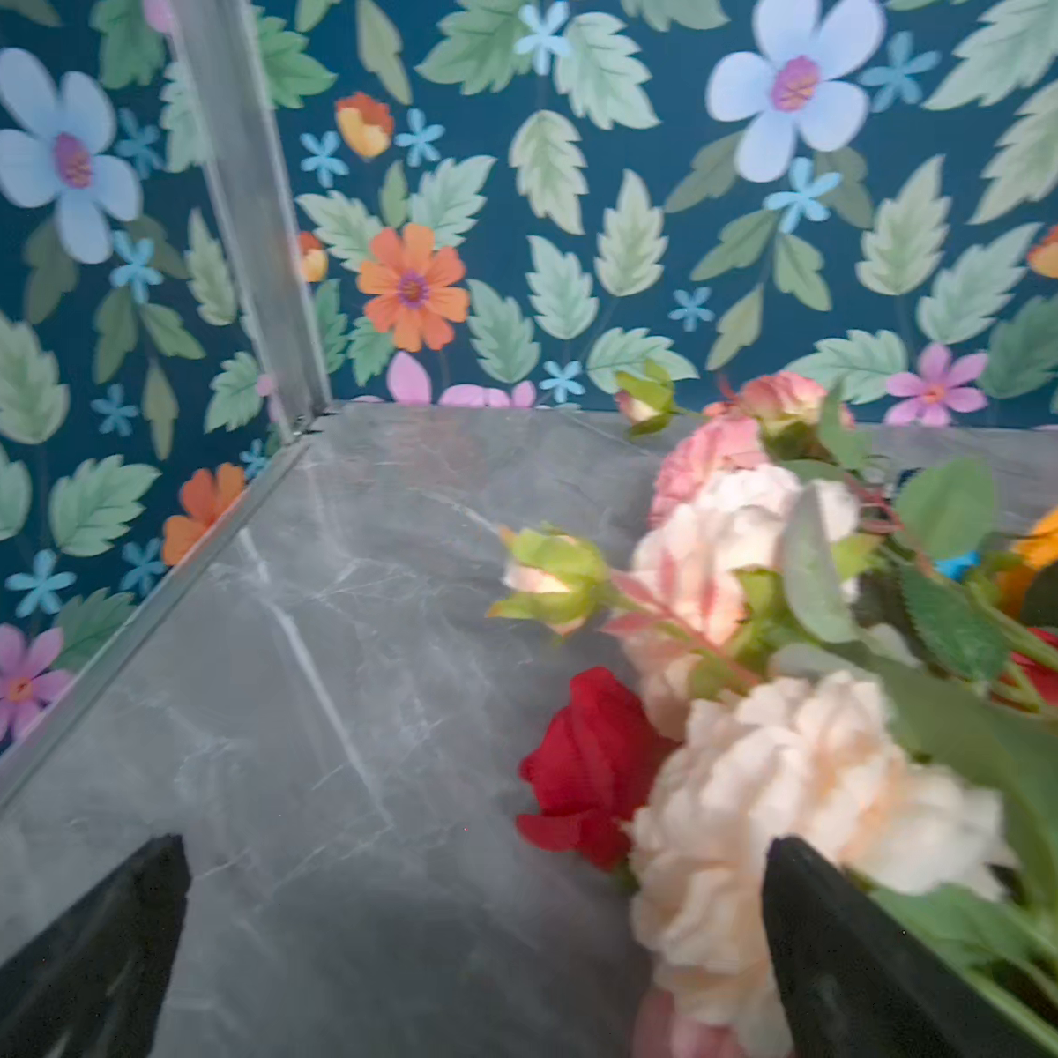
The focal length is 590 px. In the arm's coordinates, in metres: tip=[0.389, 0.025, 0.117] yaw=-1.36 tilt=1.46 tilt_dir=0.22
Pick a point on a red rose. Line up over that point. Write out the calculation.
Red rose: at (590, 761)
Spot straight below the gripper: below the picture
Error right in the picture ≈ 0.029 m
Error up in the picture ≈ 0.054 m
Picture right, in the arm's axes = (cos(yaw), sin(yaw)) = (cos(-1.36), sin(-1.36)) = (0.209, -0.978)
Picture up, in the arm's axes = (-sin(yaw), cos(yaw)) = (0.978, 0.209)
Move = error right × picture right + error up × picture up = 0.029 × (0.209, -0.978) + 0.054 × (0.978, 0.209) = (0.059, -0.017) m
Target = tip + move = (0.389, 0.025) + (0.059, -0.017) = (0.448, 0.008) m
Length of the move = √(0.059² + (-0.017)²) = 0.061 m
Lined up already (within 0.02 m)? 0.061 ≥ 0.02, so no
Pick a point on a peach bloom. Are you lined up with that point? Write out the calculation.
Peach bloom: at (793, 778)
Spot straight below the gripper: below the picture
Error right in the picture ≈ 0.059 m
Error up in the picture ≈ 0.017 m
Picture right, in the arm's axes = (cos(yaw), sin(yaw)) = (cos(-1.36), sin(-1.36)) = (0.209, -0.978)
Picture up, in the arm's axes = (-sin(yaw), cos(yaw)) = (0.978, 0.209)
Move = error right × picture right + error up × picture up = 0.059 × (0.209, -0.978) + 0.017 × (0.978, 0.209) = (0.029, -0.054) m
Target = tip + move = (0.389, 0.025) + (0.029, -0.054) = (0.418, -0.029) m
Length of the move = √(0.029² + (-0.054)²) = 0.061 m
Lined up (within 0.02 m)? 0.061 ≥ 0.02, so no
